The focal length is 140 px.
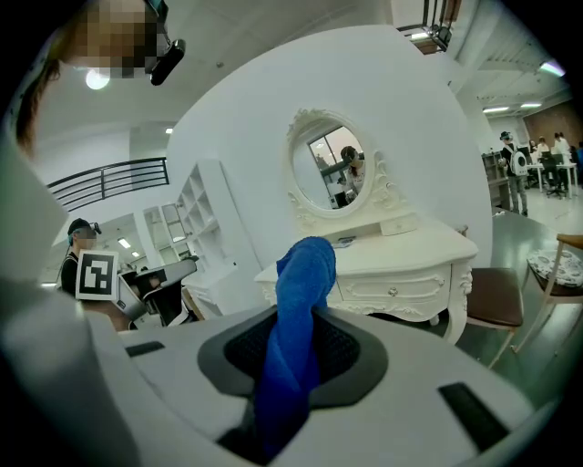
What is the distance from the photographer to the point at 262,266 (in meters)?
1.407

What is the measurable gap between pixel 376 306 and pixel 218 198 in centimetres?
143.4

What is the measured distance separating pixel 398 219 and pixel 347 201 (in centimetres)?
32.6

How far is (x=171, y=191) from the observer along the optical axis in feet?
7.701

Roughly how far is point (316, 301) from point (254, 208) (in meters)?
1.207

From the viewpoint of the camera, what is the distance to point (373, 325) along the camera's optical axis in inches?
2.52

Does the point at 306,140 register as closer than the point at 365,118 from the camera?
No

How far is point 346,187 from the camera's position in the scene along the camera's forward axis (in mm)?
774

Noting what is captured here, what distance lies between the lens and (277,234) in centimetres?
115.9

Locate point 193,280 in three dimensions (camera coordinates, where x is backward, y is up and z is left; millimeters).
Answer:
(-1330, -499, 1155)

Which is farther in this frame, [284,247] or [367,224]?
[284,247]

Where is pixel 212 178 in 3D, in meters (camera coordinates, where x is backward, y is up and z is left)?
(-1.177, 0.577, 0.804)

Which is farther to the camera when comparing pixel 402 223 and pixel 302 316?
pixel 402 223

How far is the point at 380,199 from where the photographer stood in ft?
2.163

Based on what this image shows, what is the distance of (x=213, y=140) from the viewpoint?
122.3 centimetres

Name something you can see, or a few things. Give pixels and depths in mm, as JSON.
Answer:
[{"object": "cloth", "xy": [309, 275], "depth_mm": 98}]

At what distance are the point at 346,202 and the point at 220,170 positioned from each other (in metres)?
1.273

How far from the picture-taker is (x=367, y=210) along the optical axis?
0.713 m
